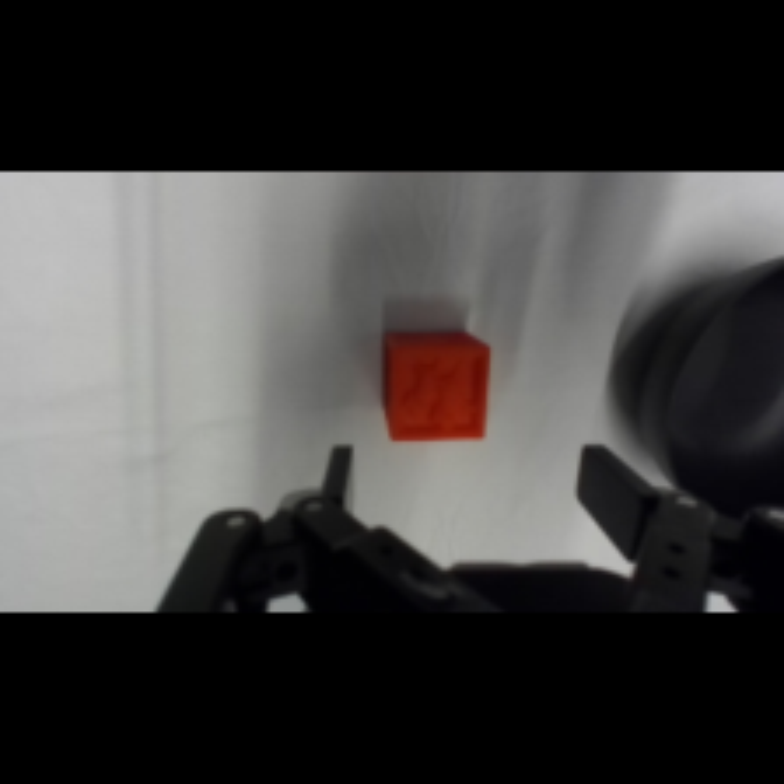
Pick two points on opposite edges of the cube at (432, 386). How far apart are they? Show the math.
Real size ≈ 5.6 cm
Edge pixels: (386, 386), (488, 386)
Size in the image = 488 - 386 = 102 px
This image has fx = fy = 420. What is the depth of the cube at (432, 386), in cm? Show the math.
Depth = focal length * real size / size in the image = 420 * 5.6 / 102 = 23.1 cm
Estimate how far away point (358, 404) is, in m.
0.283
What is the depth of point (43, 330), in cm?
25.5
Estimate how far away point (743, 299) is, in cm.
27.6
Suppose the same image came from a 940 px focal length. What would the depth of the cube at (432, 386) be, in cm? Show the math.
Depth = focal length * real size / size in the image = 940 * 5.6 / 102 = 51.6 cm
